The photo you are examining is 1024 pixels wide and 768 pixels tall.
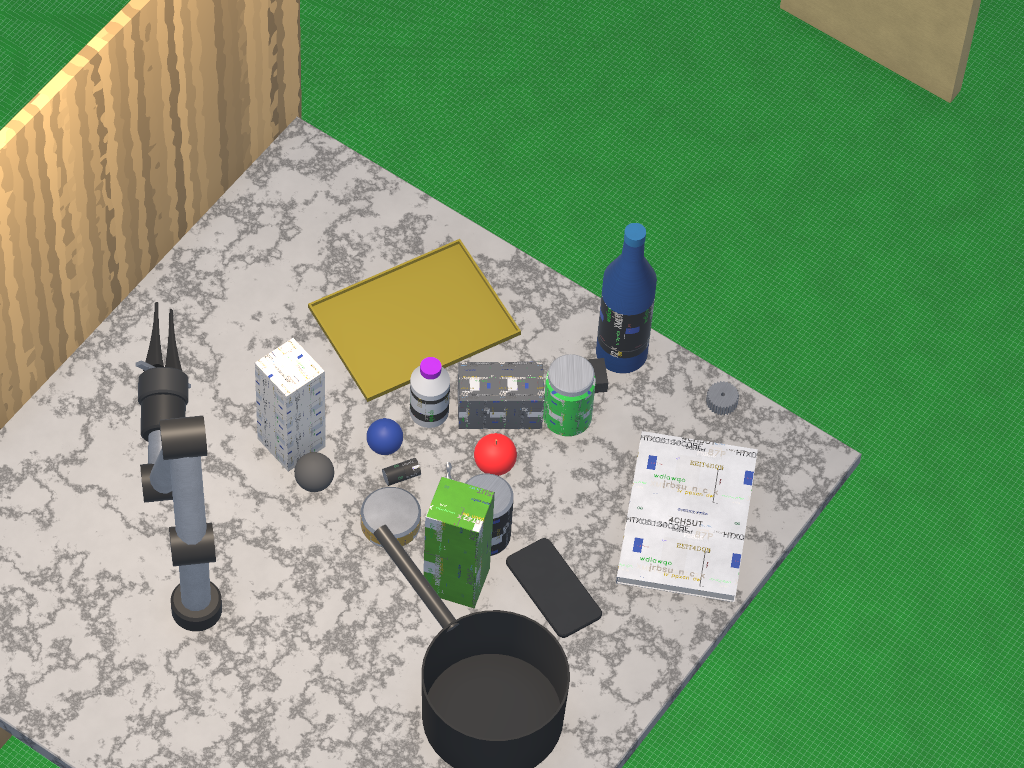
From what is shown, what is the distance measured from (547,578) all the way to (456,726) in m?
0.27

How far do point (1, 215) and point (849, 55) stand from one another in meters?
2.28

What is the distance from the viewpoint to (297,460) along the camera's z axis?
5248mm

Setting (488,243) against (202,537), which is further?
(488,243)

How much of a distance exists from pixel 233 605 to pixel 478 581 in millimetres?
343

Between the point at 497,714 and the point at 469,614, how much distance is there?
151 millimetres

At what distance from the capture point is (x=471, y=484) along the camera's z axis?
5.12 meters

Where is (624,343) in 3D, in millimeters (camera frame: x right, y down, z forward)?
(161, -58, 5302)

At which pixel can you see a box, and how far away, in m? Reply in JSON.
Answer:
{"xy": [458, 541], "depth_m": 5.006}

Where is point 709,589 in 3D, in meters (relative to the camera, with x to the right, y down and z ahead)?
(0.275, 0.287, 5.153)

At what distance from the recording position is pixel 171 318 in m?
5.26

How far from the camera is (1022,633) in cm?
610.4

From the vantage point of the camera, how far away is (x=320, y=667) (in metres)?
5.08

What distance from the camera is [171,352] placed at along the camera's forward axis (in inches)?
206.27

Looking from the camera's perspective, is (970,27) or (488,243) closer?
(488,243)

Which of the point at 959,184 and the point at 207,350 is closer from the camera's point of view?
the point at 207,350

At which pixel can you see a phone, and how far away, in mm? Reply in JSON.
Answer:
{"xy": [554, 587], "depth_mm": 5157}

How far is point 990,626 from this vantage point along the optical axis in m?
6.11

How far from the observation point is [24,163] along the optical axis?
489.6 centimetres
